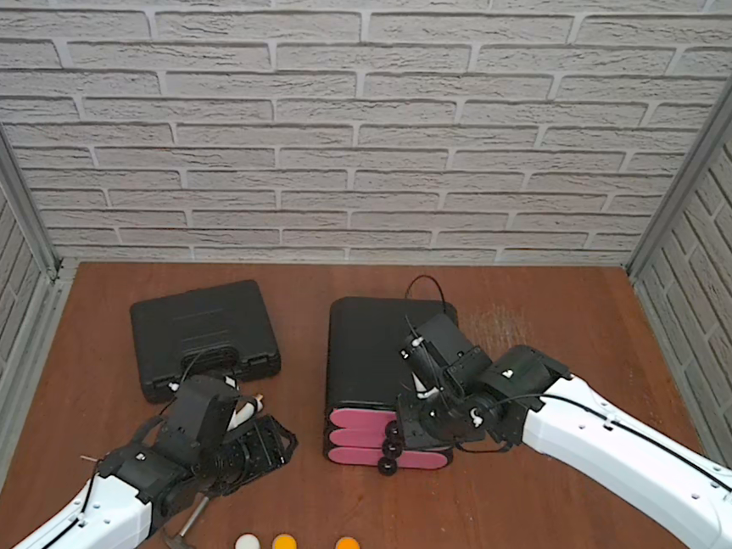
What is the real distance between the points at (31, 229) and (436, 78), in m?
0.78
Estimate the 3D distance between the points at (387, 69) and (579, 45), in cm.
28.9
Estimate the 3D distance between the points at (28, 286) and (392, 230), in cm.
72.1
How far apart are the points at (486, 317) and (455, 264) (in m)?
0.15
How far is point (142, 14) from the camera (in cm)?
89.2
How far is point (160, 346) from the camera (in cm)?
103.3
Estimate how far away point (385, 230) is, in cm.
120.9
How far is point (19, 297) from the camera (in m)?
1.16
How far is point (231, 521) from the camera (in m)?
0.90
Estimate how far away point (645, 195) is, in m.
1.14
